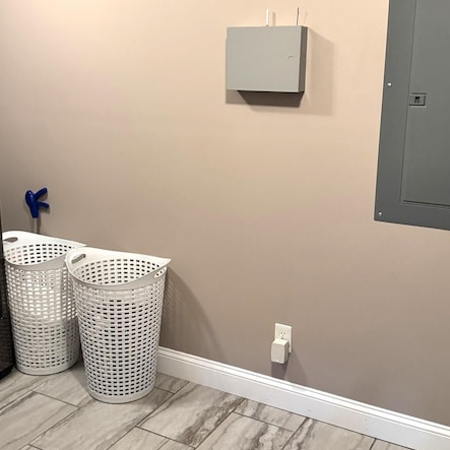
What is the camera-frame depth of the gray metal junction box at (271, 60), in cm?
218.8
